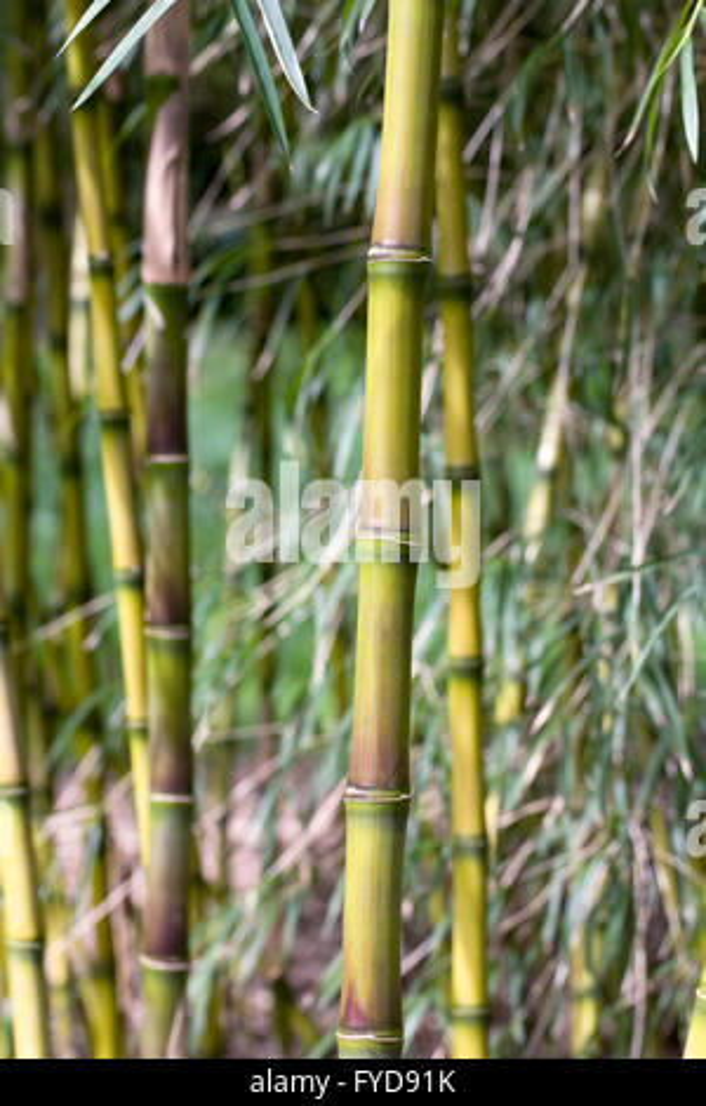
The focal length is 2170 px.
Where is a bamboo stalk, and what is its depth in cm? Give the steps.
Location: (78, 598)
Edge pixels: (43, 125), (100, 1050)
Apparent size = √((100 − 43)² + (1050 − 125)²) = 927 px
Physical size ≈ 96.2 cm
Distance from the camera = focal length × physical size / apparent size = 2170 × 96.2 / 927 = 225.2 cm
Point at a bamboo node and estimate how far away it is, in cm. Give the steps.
Location: (375, 796)
Edge pixels: (344, 794), (410, 801)
Apparent size = √((410 − 344)² + (801 − 794)²) = 66 px
Physical size ≈ 4.1 cm
Distance from the camera = focal length × physical size / apparent size = 2170 × 4.1 / 66 = 134.8 cm
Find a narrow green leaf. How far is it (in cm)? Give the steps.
Location: (690, 100)
Edge pixels: (688, 43), (695, 163)
Apparent size = √((695 − 688)² + (163 − 43)²) = 120 px
Physical size ≈ 7.7 cm
Distance from the camera = focal length × physical size / apparent size = 2170 × 7.7 / 120 = 139.2 cm
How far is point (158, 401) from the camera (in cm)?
153.4
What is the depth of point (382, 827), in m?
1.347
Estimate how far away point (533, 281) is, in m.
2.158
